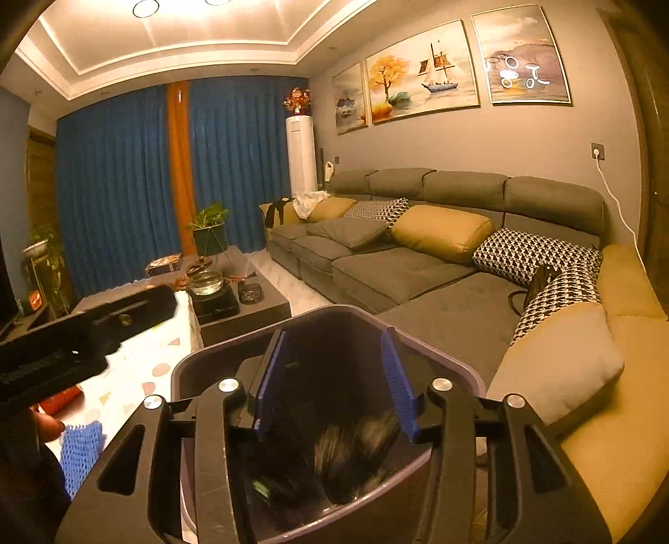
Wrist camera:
Q1. What's the camera's distance to point 113,263?
A1. 2.34 m

Q2. Do you think point 142,149 or point 219,309 is closer to the camera?
A2. point 219,309

Q3. What's the depth to point 509,206?
A3. 1.23 m

Q4. In this image, which is closer: point 301,162 or point 249,264?
A4. point 249,264

Q5. please estimate depth for point 407,257
A5. 1.48 m

Q6. What's the straight distance from point 219,309 over to point 509,206?
A6. 1.60 m

